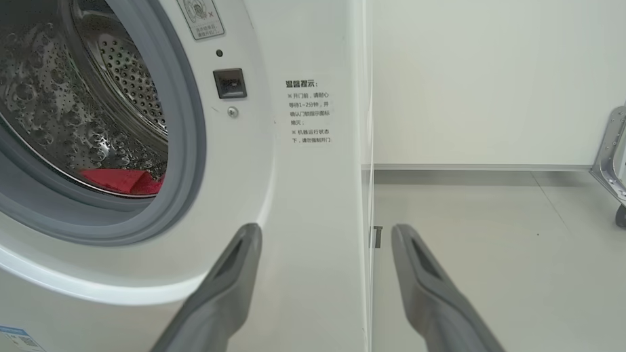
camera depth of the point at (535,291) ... 56.2 cm
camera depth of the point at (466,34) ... 71.9 cm
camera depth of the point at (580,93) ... 73.0 cm
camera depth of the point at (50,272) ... 37.8 cm
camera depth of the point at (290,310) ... 33.3 cm
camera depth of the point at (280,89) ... 22.9 cm
